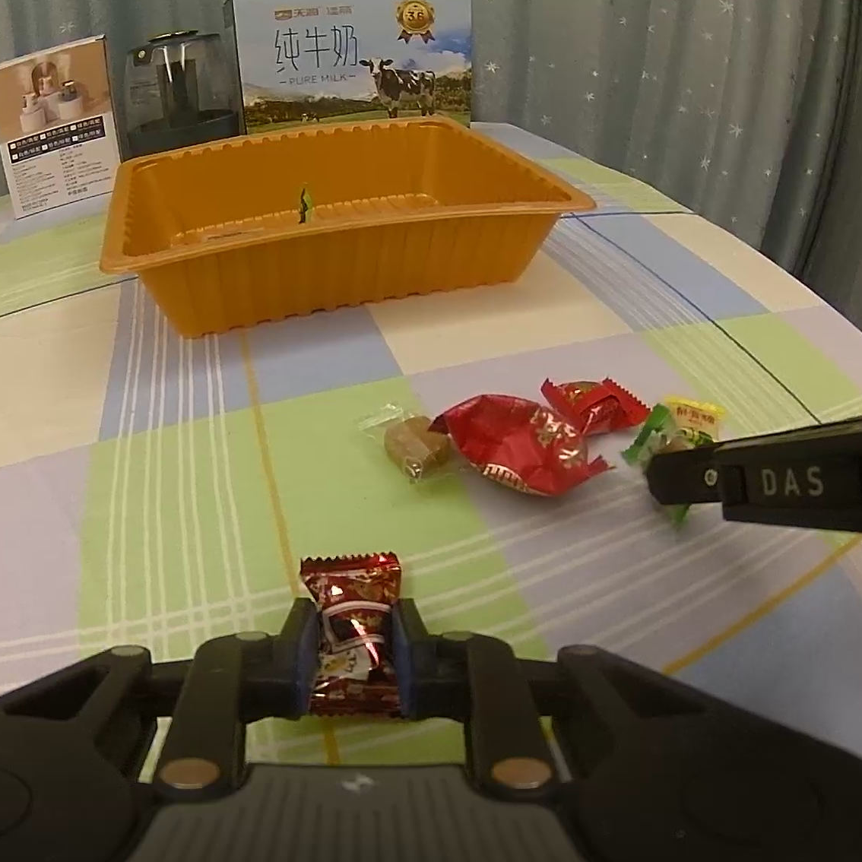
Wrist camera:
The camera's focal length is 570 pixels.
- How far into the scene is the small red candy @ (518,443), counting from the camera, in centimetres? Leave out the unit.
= 19.3
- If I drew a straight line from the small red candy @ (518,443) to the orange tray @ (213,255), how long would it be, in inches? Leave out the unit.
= 6.6
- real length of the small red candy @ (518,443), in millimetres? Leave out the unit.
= 48
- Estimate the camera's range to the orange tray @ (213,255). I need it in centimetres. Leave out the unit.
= 25.3
